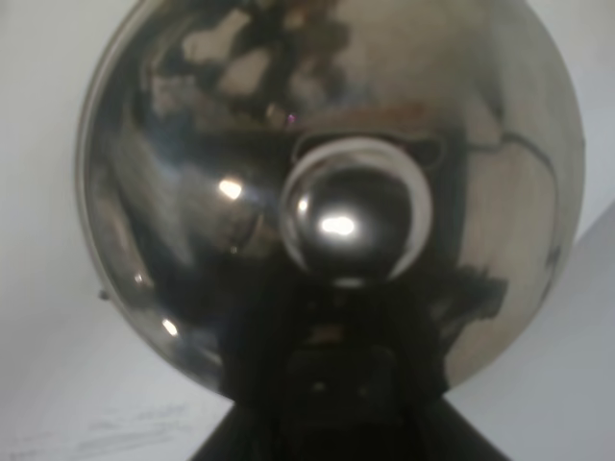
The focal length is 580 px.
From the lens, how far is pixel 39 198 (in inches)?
9.57

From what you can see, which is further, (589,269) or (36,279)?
(589,269)

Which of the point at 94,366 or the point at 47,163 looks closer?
the point at 47,163

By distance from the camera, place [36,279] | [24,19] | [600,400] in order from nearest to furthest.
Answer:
1. [24,19]
2. [36,279]
3. [600,400]

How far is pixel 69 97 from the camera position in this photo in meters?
0.21

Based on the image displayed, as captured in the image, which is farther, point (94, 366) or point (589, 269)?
point (589, 269)

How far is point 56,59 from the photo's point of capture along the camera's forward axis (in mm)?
201

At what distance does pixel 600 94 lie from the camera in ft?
1.22

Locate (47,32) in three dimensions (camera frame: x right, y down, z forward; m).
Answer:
(-0.085, -0.065, 0.193)

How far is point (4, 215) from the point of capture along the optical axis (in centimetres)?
24.2

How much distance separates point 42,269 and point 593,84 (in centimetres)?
32.8

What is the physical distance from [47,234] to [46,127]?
6.0 cm

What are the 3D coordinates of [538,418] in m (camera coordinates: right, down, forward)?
(0.193, 0.158, 0.499)

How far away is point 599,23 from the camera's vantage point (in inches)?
12.57

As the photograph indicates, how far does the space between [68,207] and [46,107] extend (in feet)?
0.18

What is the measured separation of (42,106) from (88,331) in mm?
153

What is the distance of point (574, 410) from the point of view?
1.577 feet

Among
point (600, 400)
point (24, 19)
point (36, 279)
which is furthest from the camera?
point (600, 400)

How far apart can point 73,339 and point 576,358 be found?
0.38m

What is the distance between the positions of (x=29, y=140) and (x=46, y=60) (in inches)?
1.39

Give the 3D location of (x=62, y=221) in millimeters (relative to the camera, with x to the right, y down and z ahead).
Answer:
(-108, -4, 258)

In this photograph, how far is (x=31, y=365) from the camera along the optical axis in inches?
12.79

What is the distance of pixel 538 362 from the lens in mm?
501
